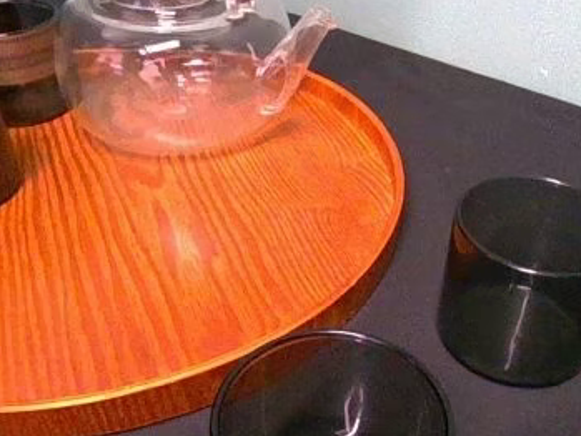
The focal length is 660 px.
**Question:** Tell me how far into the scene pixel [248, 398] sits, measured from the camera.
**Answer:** 20.6cm

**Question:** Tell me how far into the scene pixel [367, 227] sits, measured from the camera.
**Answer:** 33.9cm

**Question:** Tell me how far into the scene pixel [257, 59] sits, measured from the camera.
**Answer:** 37.2cm

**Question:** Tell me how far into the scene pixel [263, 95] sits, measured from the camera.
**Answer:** 37.9cm

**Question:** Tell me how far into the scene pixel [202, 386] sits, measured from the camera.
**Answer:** 24.5cm

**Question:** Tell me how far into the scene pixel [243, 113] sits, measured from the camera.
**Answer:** 38.0cm

